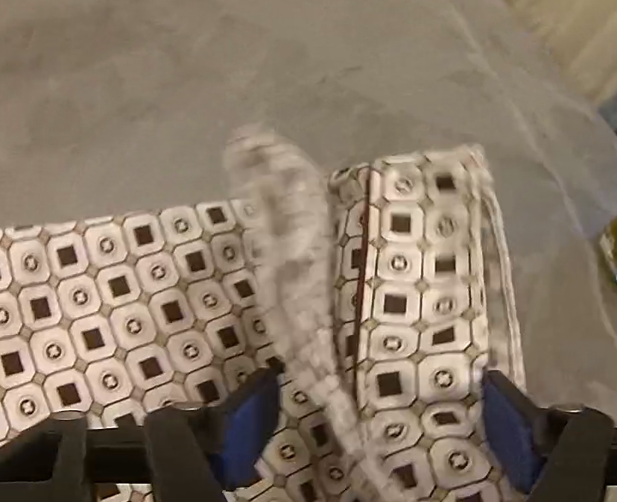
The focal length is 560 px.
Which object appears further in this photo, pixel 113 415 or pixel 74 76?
pixel 74 76

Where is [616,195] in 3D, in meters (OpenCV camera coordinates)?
(0.244, -0.045, 0.395)

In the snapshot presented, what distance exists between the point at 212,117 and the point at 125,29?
7.8cm

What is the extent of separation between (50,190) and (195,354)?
9.2 cm

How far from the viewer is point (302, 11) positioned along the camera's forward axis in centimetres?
35.1

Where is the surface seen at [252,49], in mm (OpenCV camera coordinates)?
(-34, -115, 306)

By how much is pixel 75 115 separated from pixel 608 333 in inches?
12.29

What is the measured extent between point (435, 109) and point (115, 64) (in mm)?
201

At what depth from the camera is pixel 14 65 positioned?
234 mm

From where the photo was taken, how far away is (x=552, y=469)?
7.3cm

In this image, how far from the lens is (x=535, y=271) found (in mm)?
299

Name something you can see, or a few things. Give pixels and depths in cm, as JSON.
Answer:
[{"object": "matt grey table", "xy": [71, 32], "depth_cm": 25.9}]

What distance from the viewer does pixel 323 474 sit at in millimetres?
162

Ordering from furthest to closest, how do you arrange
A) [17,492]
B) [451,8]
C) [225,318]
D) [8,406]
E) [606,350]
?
[451,8] > [606,350] > [225,318] > [8,406] > [17,492]

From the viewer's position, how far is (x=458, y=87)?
0.378m

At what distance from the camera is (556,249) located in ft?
1.046

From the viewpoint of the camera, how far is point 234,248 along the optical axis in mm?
204

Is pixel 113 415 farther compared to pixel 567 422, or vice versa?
pixel 113 415
